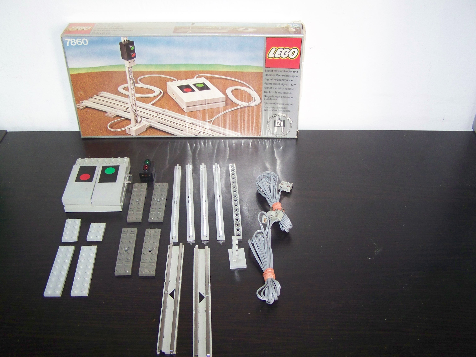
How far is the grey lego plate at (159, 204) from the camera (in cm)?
60.6
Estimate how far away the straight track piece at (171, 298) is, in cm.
50.1
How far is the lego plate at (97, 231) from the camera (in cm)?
56.4
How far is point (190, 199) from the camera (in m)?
0.606
